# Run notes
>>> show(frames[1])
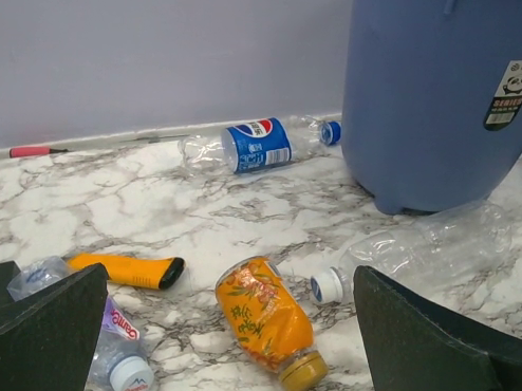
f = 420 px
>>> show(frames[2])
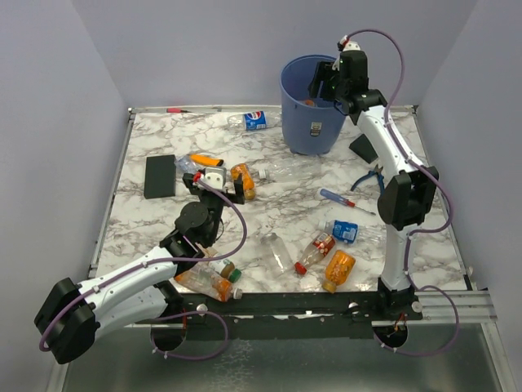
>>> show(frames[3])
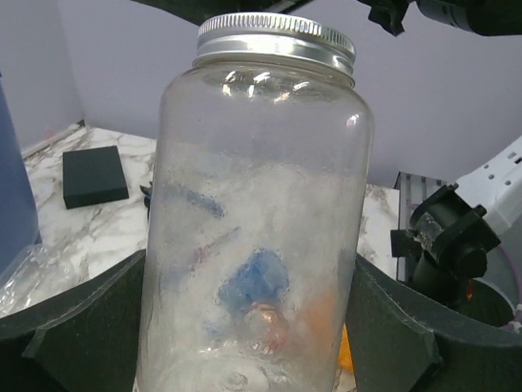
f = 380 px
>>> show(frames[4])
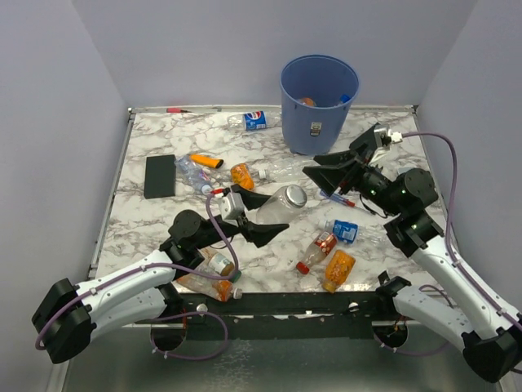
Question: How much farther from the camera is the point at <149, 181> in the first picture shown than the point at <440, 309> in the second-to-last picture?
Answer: 46.5 cm

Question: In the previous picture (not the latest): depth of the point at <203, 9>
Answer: approx. 20.6 cm

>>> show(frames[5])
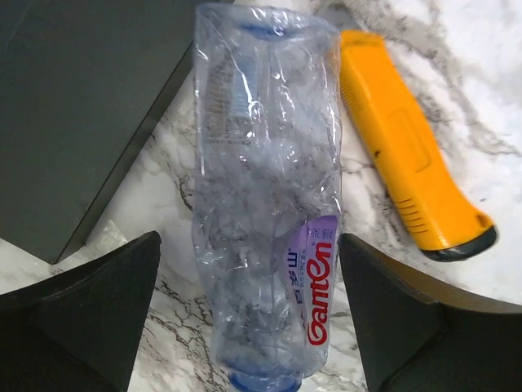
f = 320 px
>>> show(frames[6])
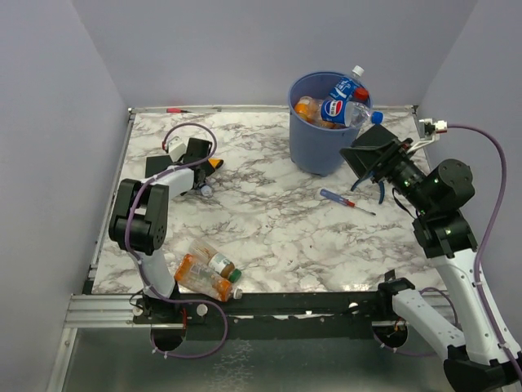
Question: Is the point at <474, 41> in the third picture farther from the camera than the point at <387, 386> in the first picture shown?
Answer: yes

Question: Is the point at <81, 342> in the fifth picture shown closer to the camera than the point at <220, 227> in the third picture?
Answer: yes

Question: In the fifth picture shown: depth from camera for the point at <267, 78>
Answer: approx. 12.4 cm

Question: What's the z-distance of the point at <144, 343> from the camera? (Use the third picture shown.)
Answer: approx. 11.9 cm

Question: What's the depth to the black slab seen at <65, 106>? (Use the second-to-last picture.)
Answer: approx. 12.3 cm

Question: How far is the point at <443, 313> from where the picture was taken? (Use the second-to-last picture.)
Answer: approx. 6.4 cm

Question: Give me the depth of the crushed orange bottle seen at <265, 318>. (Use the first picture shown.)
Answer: approx. 34.4 cm

